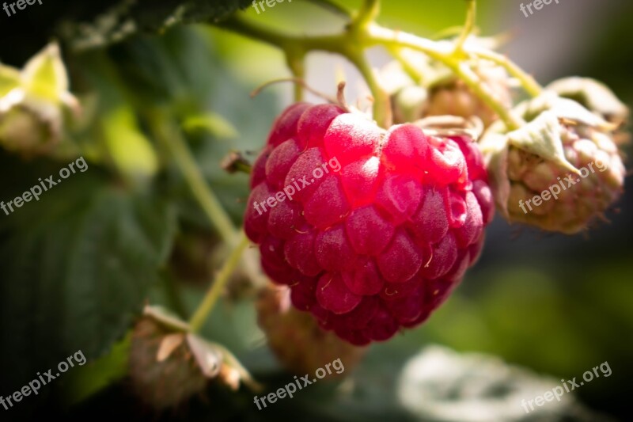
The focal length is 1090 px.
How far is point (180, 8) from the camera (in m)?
0.095
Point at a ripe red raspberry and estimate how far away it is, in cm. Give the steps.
Position in the image: (365, 217)
Edge pixels: (254, 172), (472, 262)
Size in pixels = √((472 − 254)² + (262 − 172)²) = 236 px
Physical size ≈ 1.9 cm
Depth = focal length × physical size ÷ size in pixels = 1090 × 1.9 ÷ 236 = 8.8 cm
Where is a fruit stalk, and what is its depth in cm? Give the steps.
Position in the image: (217, 286)
Edge pixels: (191, 331), (245, 236)
Size in pixels = √((245 − 191)² + (331 − 236)²) = 109 px
Physical size ≈ 1.0 cm
Depth = focal length × physical size ÷ size in pixels = 1090 × 1.0 ÷ 109 = 10.0 cm
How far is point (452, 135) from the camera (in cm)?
9.0
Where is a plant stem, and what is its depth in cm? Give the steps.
Position in the image: (194, 178)
Edge pixels: (157, 116), (232, 243)
Size in pixels = √((232 − 157)² + (243 − 116)²) = 147 px
Physical size ≈ 1.6 cm
Depth = focal length × physical size ÷ size in pixels = 1090 × 1.6 ÷ 147 = 11.9 cm
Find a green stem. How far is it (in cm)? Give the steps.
Position in the image: (396, 43)
Edge pixels: (222, 24), (540, 88)
Size in pixels = √((540 − 222)² + (88 − 24)²) = 324 px
Physical size ≈ 2.9 cm
Depth = focal length × physical size ÷ size in pixels = 1090 × 2.9 ÷ 324 = 9.8 cm
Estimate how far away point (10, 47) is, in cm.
11.3
